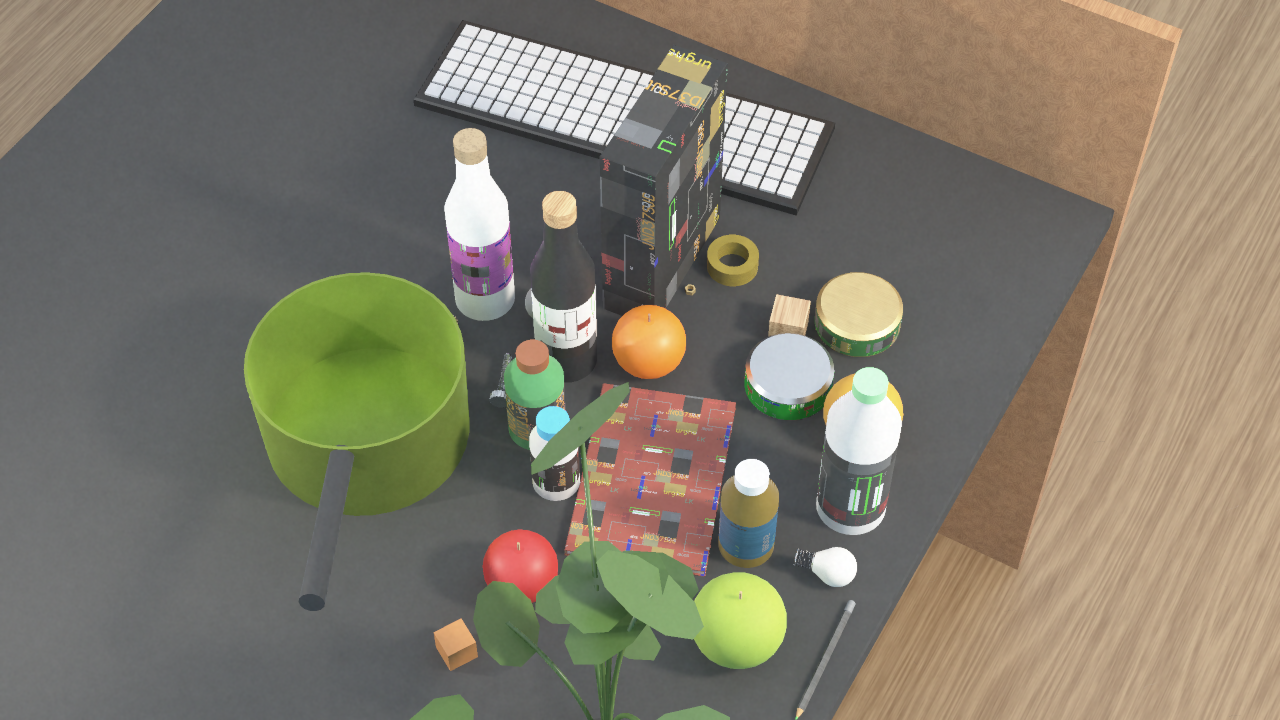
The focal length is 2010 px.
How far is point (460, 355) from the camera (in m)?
1.86
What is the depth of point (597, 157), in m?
2.12
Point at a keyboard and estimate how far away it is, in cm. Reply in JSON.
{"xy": [599, 101], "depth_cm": 215.7}
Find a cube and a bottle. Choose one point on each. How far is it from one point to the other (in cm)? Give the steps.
Cube: at (789, 315), depth ≈ 196.1 cm
Bottle: at (478, 233), depth ≈ 189.2 cm
Offset across the image ≈ 30.7 cm
Depth offset = 196.1 − 189.2 = 6.9 cm
Distance = √(offset across the image² + depth offset²) = √(30.7² + 6.9²) = 31.5 cm
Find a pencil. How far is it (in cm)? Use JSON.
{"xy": [825, 658], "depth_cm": 177.0}
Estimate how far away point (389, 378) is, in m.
1.95
